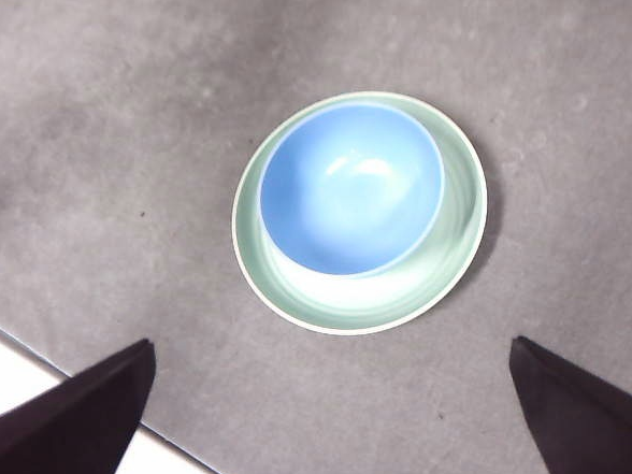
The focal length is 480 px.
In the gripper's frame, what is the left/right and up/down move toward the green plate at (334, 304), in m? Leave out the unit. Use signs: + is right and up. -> 0.002, -0.114
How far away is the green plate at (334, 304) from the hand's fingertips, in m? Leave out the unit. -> 0.255
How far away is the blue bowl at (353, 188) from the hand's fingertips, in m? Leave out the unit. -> 0.291
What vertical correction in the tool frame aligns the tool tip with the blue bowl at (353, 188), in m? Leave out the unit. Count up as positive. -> -0.037
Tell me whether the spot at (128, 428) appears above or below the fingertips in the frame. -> below
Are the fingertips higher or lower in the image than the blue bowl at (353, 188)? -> lower
